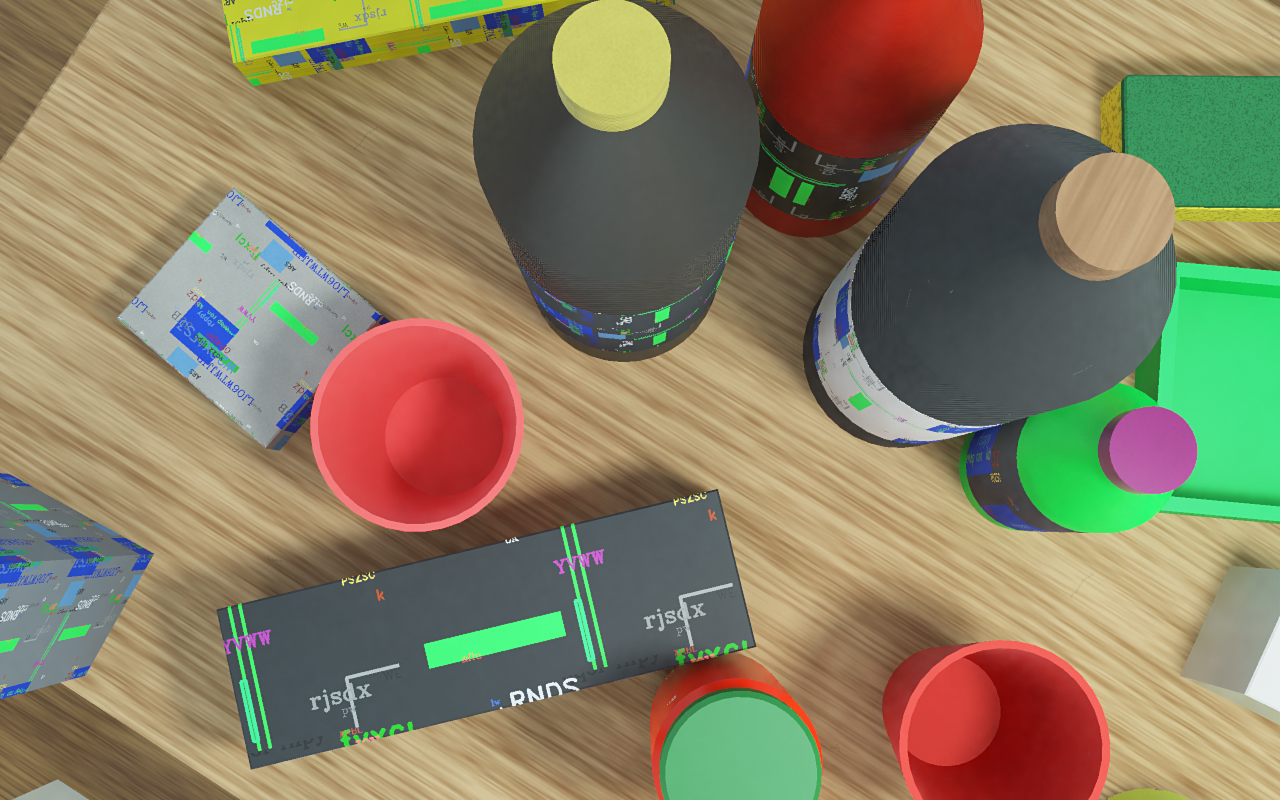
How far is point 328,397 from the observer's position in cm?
59.7

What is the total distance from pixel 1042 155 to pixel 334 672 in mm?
351

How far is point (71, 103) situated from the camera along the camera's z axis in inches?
27.09

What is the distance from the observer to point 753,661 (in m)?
0.646

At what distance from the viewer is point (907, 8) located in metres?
0.442

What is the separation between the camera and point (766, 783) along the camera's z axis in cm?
52.5

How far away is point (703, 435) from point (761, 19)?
8.98 inches

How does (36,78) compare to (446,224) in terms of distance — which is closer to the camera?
(446,224)

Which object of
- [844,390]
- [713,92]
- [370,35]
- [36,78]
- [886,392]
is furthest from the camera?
[36,78]

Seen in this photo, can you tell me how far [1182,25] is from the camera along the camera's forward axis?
2.268 ft

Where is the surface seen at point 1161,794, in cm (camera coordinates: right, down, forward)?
(22.8, 17.2, 64.3)

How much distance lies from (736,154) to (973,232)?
74mm

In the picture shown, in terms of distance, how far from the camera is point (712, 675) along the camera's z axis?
22.36 inches

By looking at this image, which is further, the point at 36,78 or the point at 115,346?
the point at 36,78

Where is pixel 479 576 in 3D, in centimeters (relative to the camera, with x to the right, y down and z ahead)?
(-6.6, 7.2, 60.3)

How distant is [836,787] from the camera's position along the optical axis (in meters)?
0.663

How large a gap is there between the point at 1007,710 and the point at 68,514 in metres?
0.426

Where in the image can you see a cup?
[417,425]
